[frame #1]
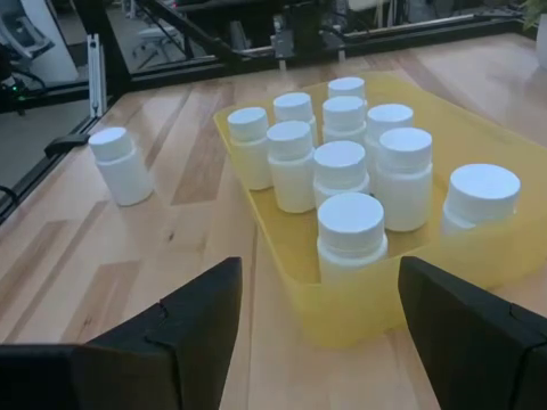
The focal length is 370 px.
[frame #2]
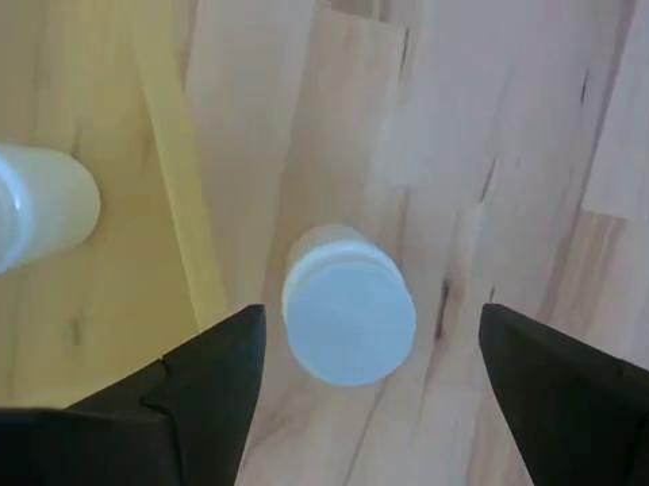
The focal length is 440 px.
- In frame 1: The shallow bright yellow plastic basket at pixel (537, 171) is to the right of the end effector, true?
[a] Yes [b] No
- a
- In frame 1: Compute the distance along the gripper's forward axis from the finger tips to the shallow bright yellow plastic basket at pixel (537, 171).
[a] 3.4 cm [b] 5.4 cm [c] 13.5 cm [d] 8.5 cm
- c
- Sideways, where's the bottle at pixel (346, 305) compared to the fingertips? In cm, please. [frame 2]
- Left 0.7 cm.
